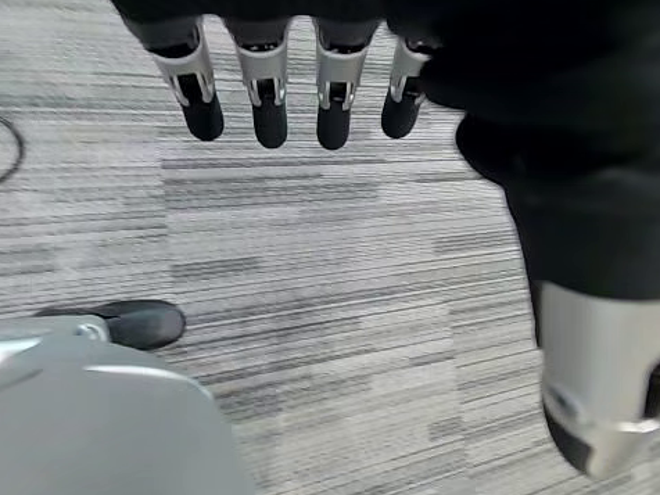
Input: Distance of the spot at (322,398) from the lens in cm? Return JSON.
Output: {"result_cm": 71}
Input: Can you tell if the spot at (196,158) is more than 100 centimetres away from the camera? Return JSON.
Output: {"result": false}
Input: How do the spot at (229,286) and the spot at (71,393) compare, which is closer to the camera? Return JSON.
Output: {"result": "spot at (71,393)"}
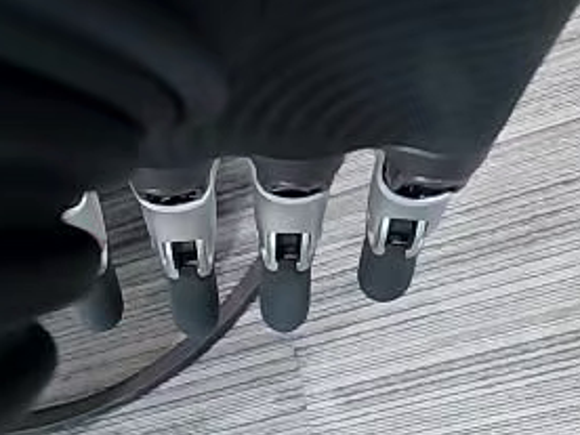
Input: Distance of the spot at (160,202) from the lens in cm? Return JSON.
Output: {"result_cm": 14}
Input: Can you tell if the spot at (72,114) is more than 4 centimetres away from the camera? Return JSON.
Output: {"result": true}
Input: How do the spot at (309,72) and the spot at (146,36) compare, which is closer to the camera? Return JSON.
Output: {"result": "spot at (146,36)"}
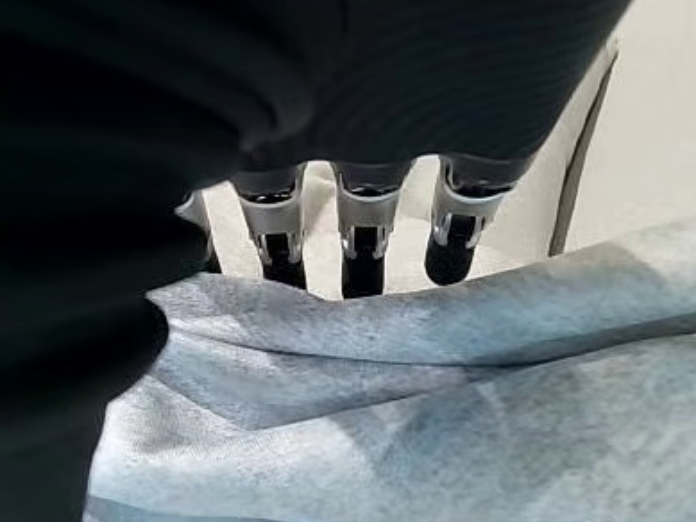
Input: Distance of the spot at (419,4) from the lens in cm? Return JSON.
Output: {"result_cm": 7}
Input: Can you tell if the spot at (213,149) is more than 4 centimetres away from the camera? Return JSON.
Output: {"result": true}
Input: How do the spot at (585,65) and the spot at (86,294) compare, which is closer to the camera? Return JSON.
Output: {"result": "spot at (86,294)"}
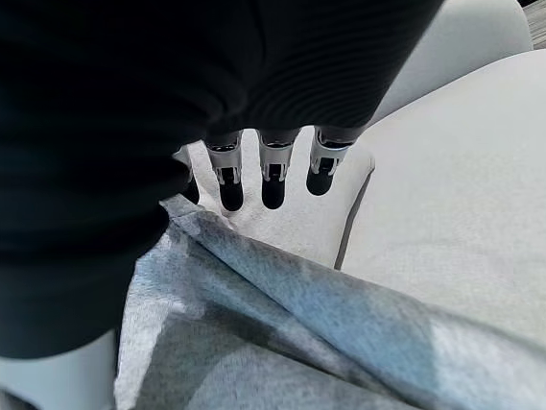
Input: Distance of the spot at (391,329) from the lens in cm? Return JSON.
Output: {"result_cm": 13}
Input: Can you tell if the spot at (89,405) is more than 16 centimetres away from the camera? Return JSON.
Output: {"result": false}
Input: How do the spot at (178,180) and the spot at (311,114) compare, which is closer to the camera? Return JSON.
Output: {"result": "spot at (178,180)"}
